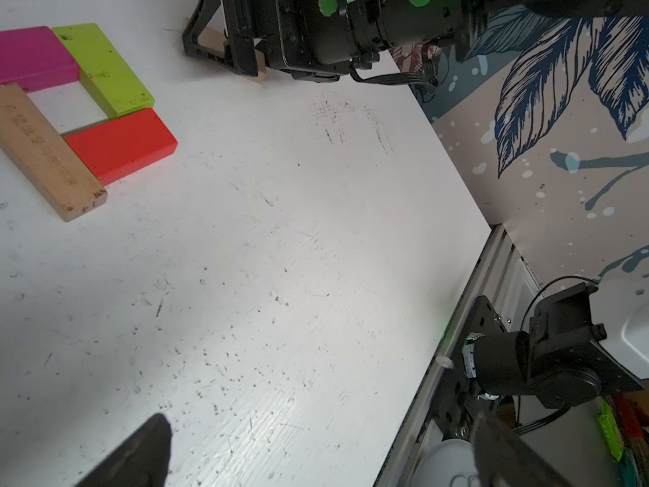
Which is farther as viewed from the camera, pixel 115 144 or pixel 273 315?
pixel 273 315

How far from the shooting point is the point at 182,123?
252 mm

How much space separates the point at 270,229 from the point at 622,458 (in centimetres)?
72.8

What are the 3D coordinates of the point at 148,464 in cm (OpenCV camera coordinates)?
(-4.6, 5.4, 8.1)

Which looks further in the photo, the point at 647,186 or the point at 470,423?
the point at 647,186

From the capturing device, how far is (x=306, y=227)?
0.979 ft

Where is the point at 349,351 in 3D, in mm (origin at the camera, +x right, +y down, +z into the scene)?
(23, 92, 284)

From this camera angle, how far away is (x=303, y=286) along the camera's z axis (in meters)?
0.276

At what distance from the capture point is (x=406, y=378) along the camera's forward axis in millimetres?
319

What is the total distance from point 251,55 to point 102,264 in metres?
0.164

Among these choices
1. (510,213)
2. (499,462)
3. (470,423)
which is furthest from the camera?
(510,213)

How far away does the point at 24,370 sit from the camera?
0.506ft

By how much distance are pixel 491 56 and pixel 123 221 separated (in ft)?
1.785

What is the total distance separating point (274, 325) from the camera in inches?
9.70

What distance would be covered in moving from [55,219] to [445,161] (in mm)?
510

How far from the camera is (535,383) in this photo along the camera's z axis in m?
0.308

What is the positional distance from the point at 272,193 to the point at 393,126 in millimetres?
252

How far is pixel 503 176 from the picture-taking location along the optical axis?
55.4 centimetres

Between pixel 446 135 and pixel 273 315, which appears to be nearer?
pixel 273 315

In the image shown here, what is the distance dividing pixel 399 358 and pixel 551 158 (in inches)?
15.89

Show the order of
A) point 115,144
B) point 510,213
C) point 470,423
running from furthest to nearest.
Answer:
point 510,213 → point 470,423 → point 115,144

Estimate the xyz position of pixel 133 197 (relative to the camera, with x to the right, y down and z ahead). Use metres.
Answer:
(-0.130, -0.029, 0.213)

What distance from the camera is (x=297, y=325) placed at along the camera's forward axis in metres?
0.259
